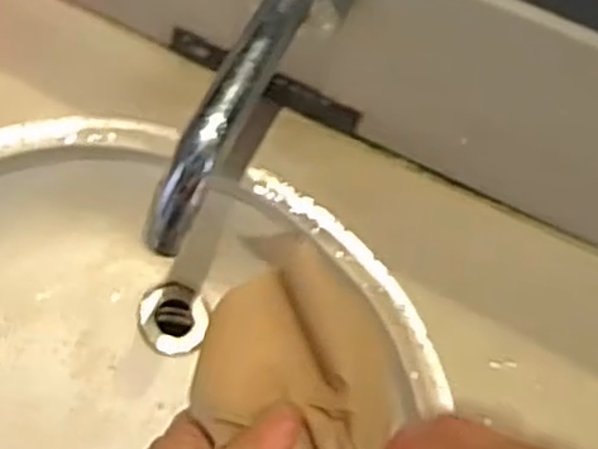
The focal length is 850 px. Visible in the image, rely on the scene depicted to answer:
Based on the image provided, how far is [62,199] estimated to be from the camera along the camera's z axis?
2.304 ft

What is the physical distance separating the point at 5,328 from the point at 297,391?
1.185ft

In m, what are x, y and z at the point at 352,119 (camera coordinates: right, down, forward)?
(0.034, -0.076, 0.627)

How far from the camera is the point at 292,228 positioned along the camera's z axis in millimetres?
639

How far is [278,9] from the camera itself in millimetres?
495

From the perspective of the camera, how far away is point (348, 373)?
38.3 centimetres

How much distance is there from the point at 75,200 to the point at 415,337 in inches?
11.65

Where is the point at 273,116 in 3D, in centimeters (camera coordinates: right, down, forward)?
(-2.1, -8.0, 64.1)

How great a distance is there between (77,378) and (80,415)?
1.19 inches

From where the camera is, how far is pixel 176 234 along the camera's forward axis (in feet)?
1.619

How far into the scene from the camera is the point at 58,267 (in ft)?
2.323

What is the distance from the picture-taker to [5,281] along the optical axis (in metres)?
0.678

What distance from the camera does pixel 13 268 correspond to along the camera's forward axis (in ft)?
2.236

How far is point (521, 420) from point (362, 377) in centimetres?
25.6

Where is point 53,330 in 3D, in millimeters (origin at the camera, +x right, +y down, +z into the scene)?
(-209, 92, 707)

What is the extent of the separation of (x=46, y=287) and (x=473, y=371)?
336mm

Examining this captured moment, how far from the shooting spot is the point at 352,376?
38.3cm
